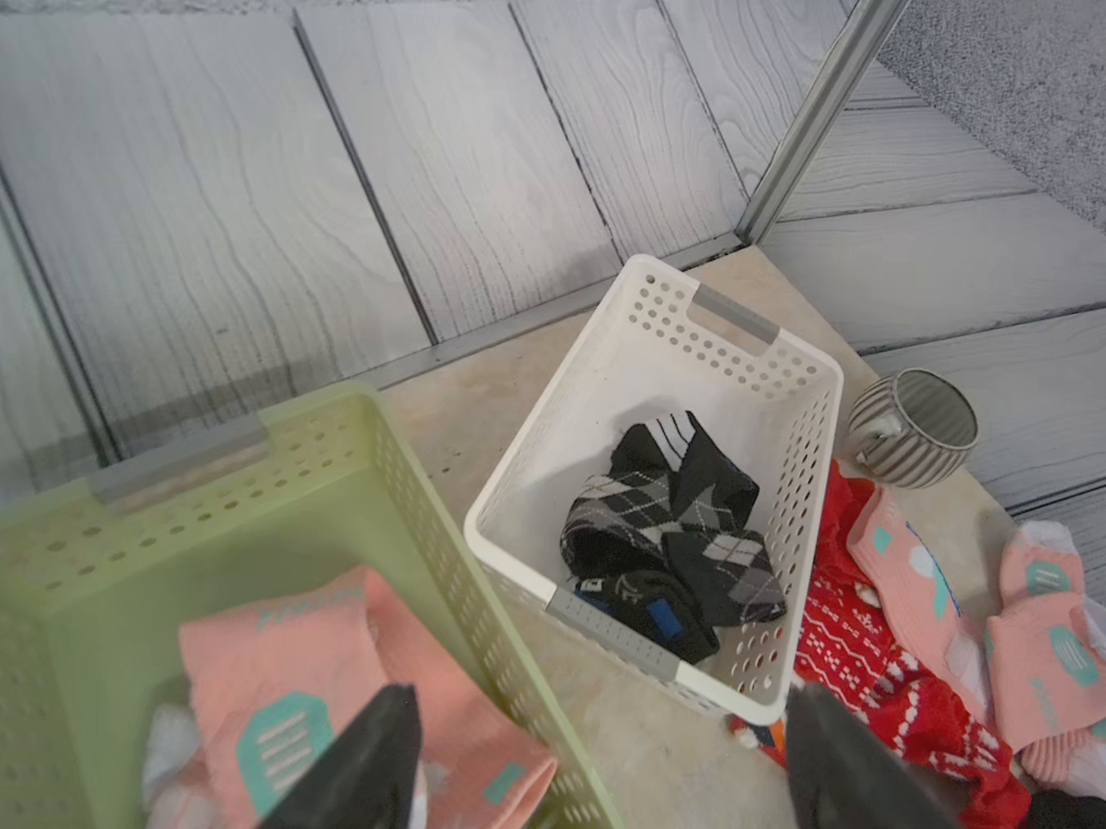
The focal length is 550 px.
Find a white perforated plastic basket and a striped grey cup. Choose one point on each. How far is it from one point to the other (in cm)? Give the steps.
White perforated plastic basket: at (675, 347), depth: about 50.2 cm
Striped grey cup: at (898, 415), depth: about 47.3 cm
Offset in the image plane: about 19.5 cm
Depth offset = 50.2 - 47.3 = 2.9 cm
Straight-line distance = sqrt(offset in the image plane^2 + depth offset^2) = sqrt(19.5^2 + 2.9^2) = 19.7 cm
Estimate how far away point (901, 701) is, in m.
0.393
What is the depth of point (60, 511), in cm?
26.5
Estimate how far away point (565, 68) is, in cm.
38.2
